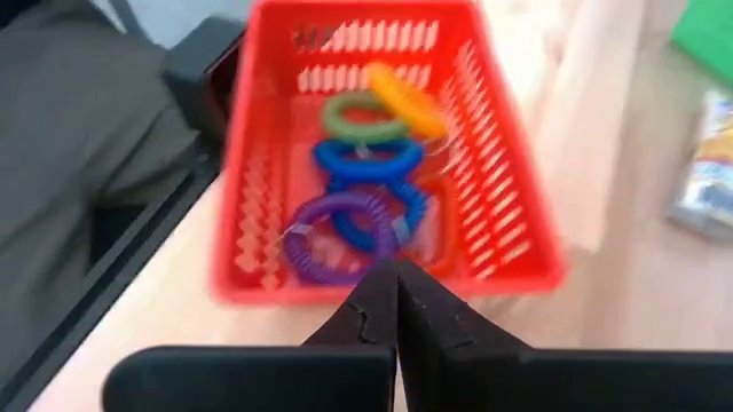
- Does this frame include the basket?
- Yes.
